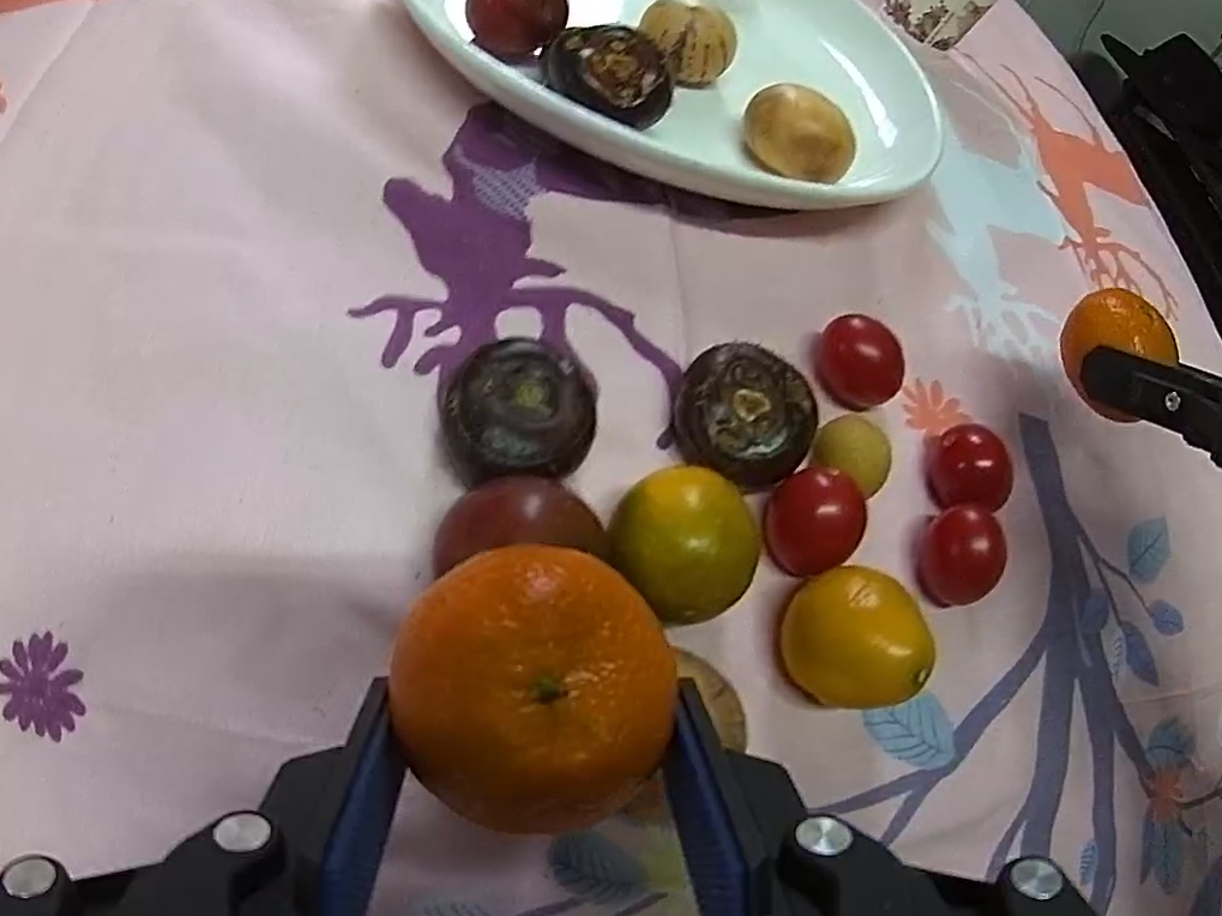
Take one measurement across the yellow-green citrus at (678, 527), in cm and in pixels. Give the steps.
Physical size ≈ 3.7 cm
Edge pixels: (638, 482), (740, 598)
Size in pixels = √((740 - 638)² + (598 - 482)²) = 154 px
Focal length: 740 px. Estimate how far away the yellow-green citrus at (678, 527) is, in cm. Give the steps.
Distance from the camera = focal length · physical size / size in pixels = 740 · 3.7 / 154 = 17.8 cm
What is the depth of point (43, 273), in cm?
18.8
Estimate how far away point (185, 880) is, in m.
0.065
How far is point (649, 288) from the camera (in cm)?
22.9
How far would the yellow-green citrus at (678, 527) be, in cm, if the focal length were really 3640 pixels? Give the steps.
Distance from the camera = focal length · physical size / size in pixels = 3640 · 3.7 / 154 = 87.5 cm
